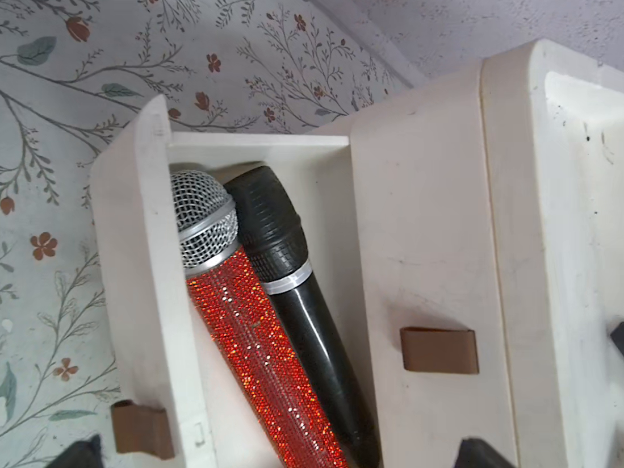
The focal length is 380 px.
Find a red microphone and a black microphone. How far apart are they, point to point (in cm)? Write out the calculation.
Red microphone: pixel (229, 297), depth ~ 20.7 cm
Black microphone: pixel (271, 233), depth ~ 21.8 cm
Gap across the image ~ 3.9 cm
Depth gap = 21.8 - 20.7 = 1.1 cm
Straight-line distance = sqrt(gap across the image**2 + depth gap**2) = sqrt(3.9**2 + 1.1**2) = 4.1 cm
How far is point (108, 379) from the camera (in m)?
0.272
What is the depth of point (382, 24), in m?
0.518
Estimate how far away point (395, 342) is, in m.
0.217
